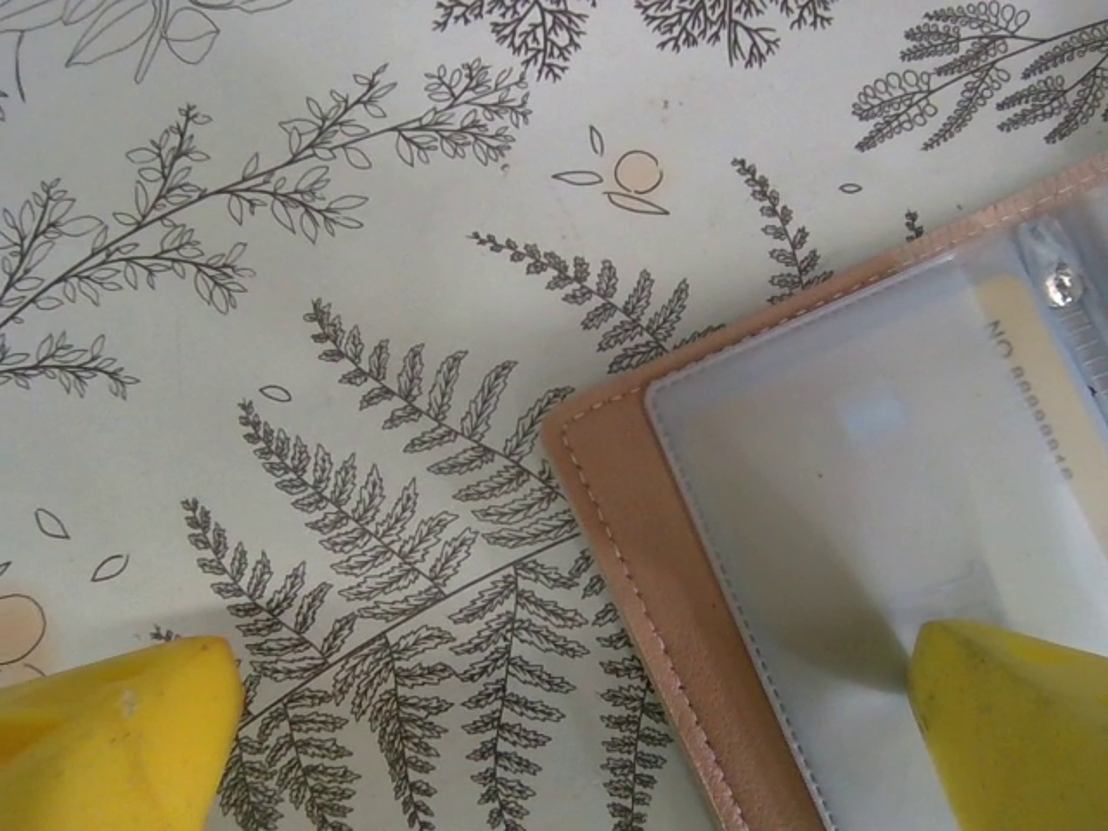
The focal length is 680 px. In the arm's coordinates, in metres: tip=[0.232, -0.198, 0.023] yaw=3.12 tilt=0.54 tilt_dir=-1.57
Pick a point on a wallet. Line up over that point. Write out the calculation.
Wallet: at (871, 459)
Spot straight below the gripper: (573, 644)
Offset right in the image: about 0.045 m
Offset up in the image: about 0.028 m
Image right, in the arm's axes = (cos(yaw), sin(yaw)) = (cos(3.12), sin(3.12)) = (-1.000, 0.022)
Image up, in the arm's axes = (-sin(yaw), cos(yaw)) = (-0.022, -1.000)
Move = offset right * image right + offset up * image up = 0.045 * (-1.000, 0.022) + 0.028 * (-0.022, -1.000) = (-0.046, -0.027) m
Target = tip + move = (0.232, -0.198) + (-0.046, -0.027) = (0.186, -0.225) m
Distance to move = sqrt((-0.046)^2 + (-0.027)^2) = 0.053 m
Lined up to begin with (within 0.02 m)? 0.053 >= 0.02, so no
